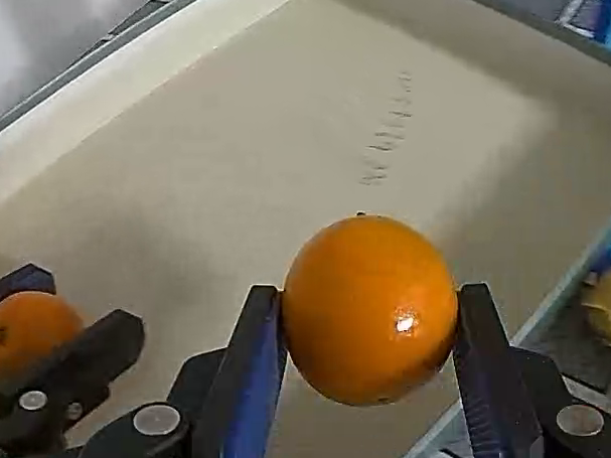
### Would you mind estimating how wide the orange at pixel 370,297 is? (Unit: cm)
3.2 cm

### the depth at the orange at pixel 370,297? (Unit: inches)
4.0 in

